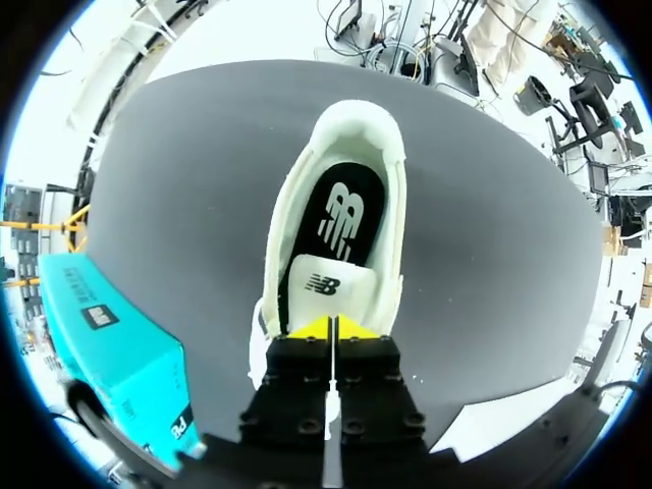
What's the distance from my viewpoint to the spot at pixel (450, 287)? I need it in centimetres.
20.0 centimetres
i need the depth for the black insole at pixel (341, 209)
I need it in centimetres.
15.3 centimetres
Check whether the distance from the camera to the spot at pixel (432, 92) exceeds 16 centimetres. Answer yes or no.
Yes
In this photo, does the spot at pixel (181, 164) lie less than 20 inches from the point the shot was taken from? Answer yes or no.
Yes
